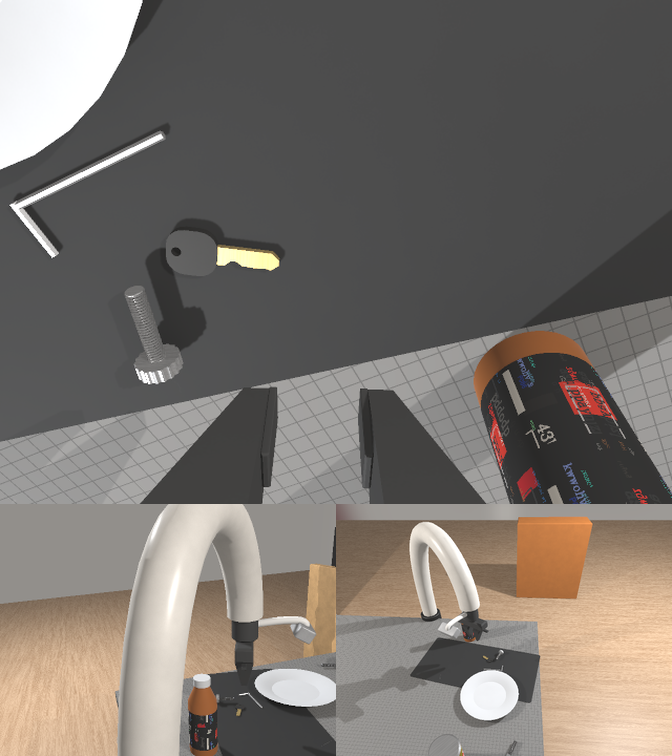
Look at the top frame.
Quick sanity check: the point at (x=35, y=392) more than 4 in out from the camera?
yes
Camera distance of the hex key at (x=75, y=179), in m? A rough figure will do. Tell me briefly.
In this image, the depth of the hex key at (x=75, y=179) is roughly 0.20 m.
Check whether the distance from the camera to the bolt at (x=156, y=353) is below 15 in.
yes
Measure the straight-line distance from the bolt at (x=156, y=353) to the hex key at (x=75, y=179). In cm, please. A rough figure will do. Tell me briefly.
The straight-line distance between the bolt at (x=156, y=353) and the hex key at (x=75, y=179) is 8 cm.
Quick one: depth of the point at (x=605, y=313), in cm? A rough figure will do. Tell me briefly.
The range from the camera to the point at (x=605, y=313) is 23 cm.
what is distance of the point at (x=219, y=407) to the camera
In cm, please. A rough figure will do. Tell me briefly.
In camera coordinates, the point at (x=219, y=407) has a depth of 26 cm.
